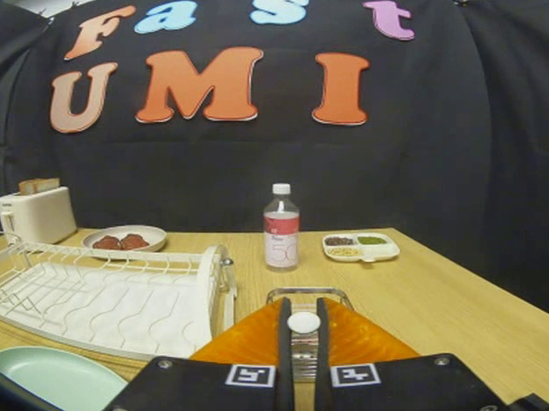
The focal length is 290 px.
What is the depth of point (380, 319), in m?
0.34
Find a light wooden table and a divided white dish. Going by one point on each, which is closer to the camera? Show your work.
Light wooden table: pixel (472, 314), depth ≈ 32.3 cm
Divided white dish: pixel (360, 246), depth ≈ 57.7 cm
Compare the depths: 32.3 < 57.7
Answer: light wooden table
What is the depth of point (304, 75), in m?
0.69
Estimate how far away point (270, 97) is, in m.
0.69
